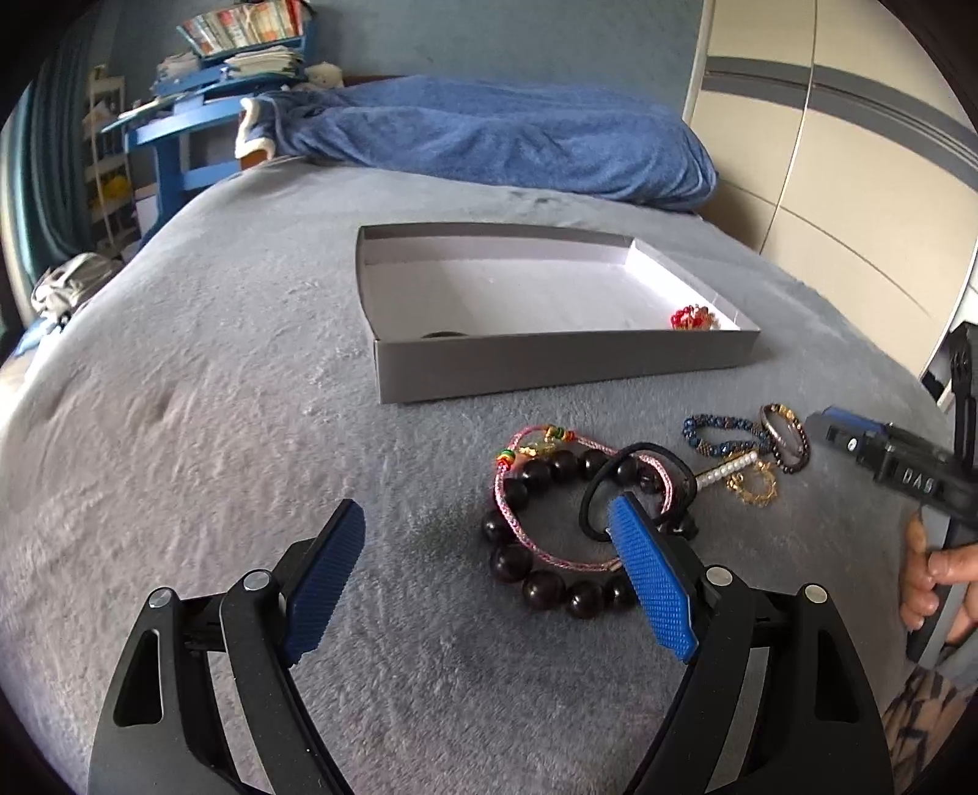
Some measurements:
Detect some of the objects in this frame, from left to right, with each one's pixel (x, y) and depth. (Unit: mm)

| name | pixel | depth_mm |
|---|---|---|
| gray open box | [450, 309] | 253 |
| pink braided bracelet | [506, 460] | 141 |
| dark wooden bead bracelet | [510, 561] | 118 |
| blue blanket | [596, 142] | 850 |
| black hair tie | [685, 492] | 153 |
| red bead bracelet | [689, 317] | 283 |
| gold chain bracelet | [735, 483] | 163 |
| blue bead bracelet | [763, 443] | 196 |
| brown bead bracelet | [801, 451] | 195 |

